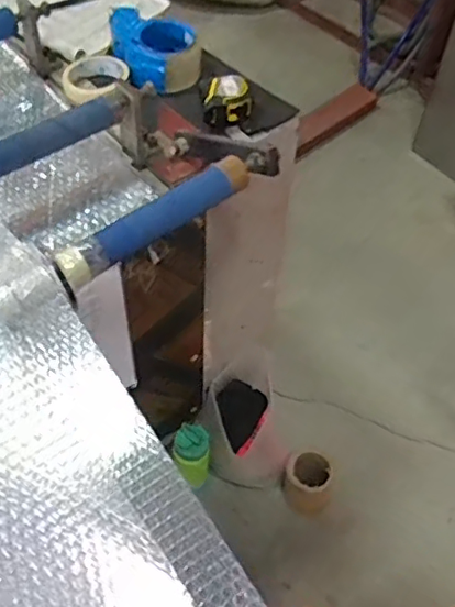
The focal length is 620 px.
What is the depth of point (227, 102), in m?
0.809
